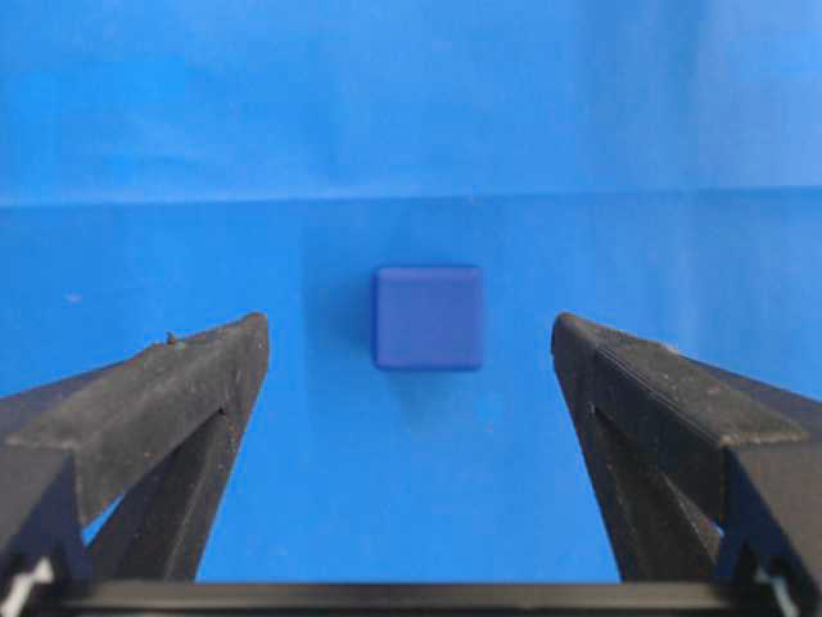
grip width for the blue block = 4.0 cm
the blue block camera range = 29.7 cm
